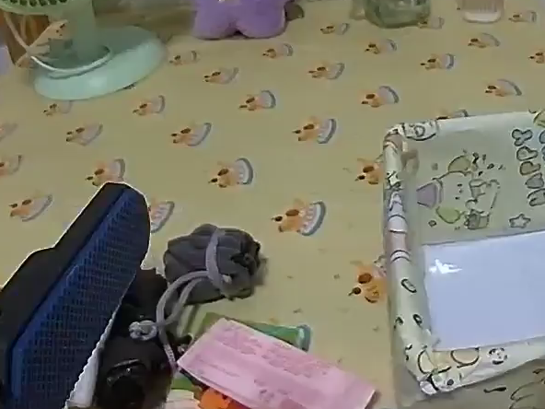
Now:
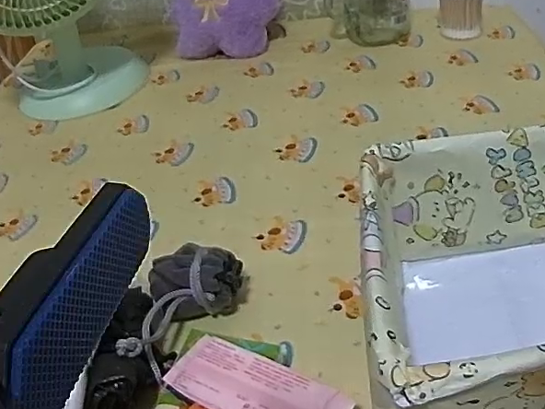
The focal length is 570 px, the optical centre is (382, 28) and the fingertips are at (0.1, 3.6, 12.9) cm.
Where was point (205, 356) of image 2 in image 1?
[223, 339]
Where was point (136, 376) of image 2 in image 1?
[150, 360]
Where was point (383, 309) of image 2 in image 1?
[409, 292]
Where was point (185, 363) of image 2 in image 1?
[201, 347]
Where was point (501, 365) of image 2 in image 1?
[531, 351]
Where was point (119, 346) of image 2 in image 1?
[132, 330]
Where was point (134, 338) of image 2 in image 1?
[149, 321]
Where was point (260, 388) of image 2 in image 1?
[278, 373]
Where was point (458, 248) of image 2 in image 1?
[482, 231]
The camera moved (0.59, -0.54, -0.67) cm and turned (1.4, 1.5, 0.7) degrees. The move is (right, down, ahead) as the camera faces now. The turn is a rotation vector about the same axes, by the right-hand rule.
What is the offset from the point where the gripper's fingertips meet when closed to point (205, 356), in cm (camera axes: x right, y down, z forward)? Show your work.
Match in image 1: (223, 339)
Lens distortion: too large to triangulate
Estimated depth ~ 25.1 cm
Right of the camera ~ -9.2 cm
Down from the camera ~ 17.1 cm
Offset = (right, down, depth) - fingertips = (-9.2, 17.1, 25.1) - (0.1, 3.6, 12.9) = (-9.3, 13.5, 12.2) cm
Would closing now pinch that exact spot? no
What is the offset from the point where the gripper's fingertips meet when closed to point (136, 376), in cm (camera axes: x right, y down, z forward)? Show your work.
Match in image 1: (150, 360)
Lens distortion: too large to triangulate
Estimated depth ~ 23.2 cm
Right of the camera ~ -12.6 cm
Down from the camera ~ 17.8 cm
Offset = (right, down, depth) - fingertips = (-12.6, 17.8, 23.2) - (0.1, 3.6, 12.9) = (-12.7, 14.2, 10.3) cm
Would closing now pinch that exact spot? no
